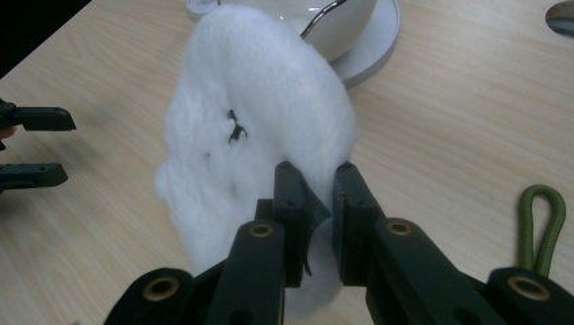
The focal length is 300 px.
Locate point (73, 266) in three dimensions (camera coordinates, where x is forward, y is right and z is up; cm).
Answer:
(25.7, -18.7, -9.2)

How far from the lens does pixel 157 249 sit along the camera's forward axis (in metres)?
0.248

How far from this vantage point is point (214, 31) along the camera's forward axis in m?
0.119

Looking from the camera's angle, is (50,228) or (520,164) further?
(50,228)

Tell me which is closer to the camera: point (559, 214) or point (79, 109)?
point (559, 214)

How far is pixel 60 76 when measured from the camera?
0.365 meters

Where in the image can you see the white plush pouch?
(257,127)

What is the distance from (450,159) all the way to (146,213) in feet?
0.854

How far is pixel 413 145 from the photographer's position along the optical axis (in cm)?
23.9

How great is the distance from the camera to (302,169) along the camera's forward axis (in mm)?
94

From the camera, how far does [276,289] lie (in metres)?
0.053

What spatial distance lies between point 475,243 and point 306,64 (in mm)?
186

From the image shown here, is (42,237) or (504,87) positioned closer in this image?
(504,87)

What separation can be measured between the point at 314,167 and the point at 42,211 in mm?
320

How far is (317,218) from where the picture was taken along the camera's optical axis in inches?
3.60

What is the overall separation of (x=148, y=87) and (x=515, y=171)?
354 mm

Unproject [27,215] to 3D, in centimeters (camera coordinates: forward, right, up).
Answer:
(28.9, -25.6, -5.3)

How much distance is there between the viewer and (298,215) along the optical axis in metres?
0.076
